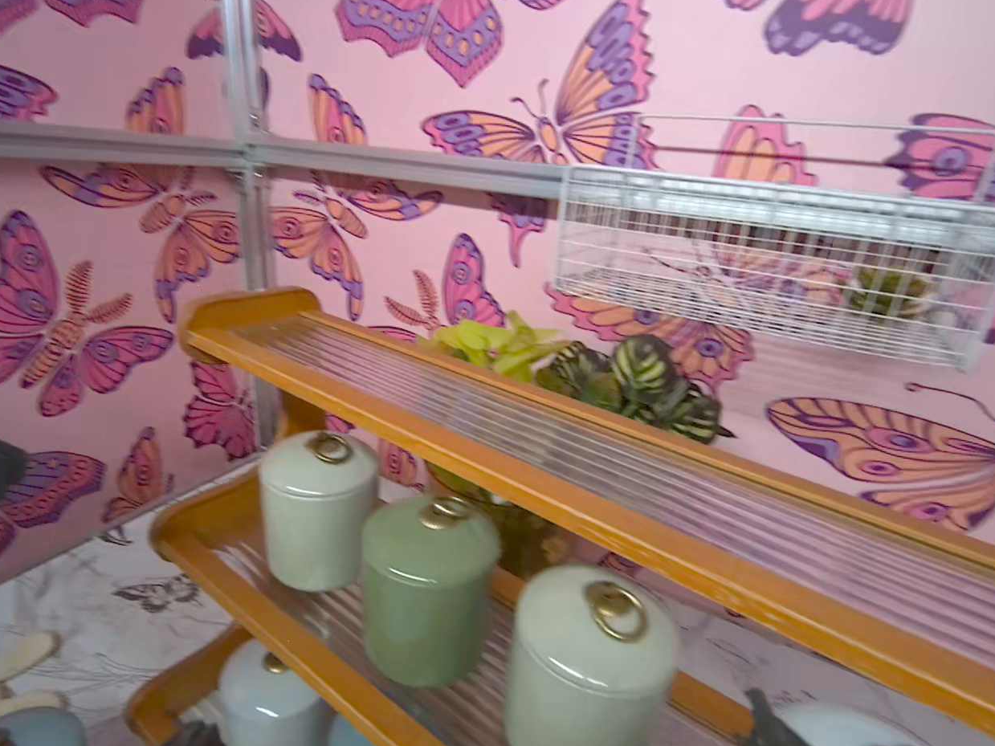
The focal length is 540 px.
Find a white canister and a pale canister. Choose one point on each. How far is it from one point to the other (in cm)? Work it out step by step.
White canister: at (597, 637), depth ≈ 23.6 cm
Pale canister: at (275, 711), depth ≈ 35.5 cm
Offset across the image ≈ 20.3 cm
Depth offset = 35.5 − 23.6 = 11.9 cm
Total distance = √(offset across the image² + depth offset²) = √(20.3² + 11.9²) = 23.5 cm
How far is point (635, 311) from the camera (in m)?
0.588
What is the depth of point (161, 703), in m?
0.429
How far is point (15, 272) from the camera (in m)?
0.562
